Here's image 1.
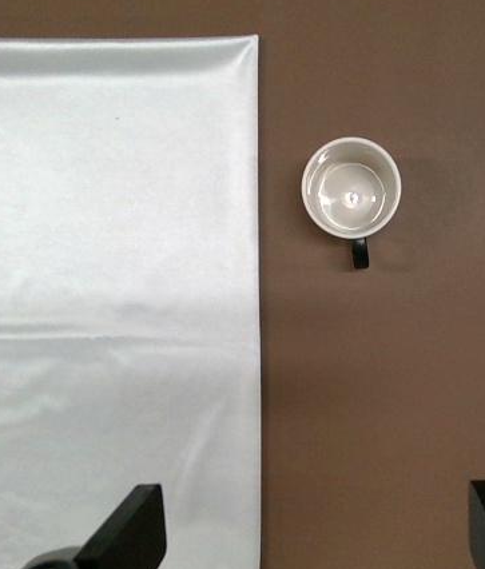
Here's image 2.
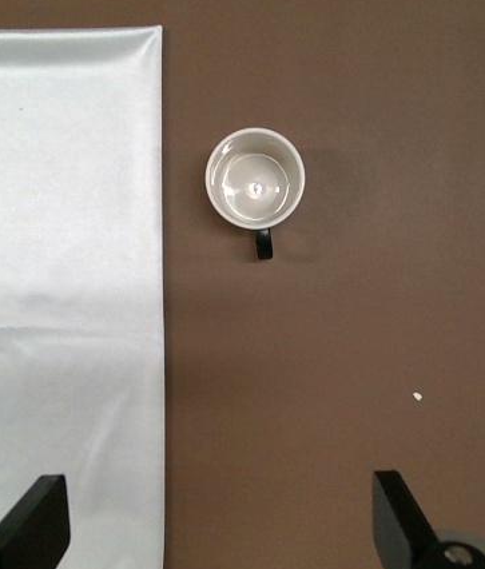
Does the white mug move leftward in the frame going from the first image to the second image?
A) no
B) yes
B)
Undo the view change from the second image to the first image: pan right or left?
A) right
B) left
A)
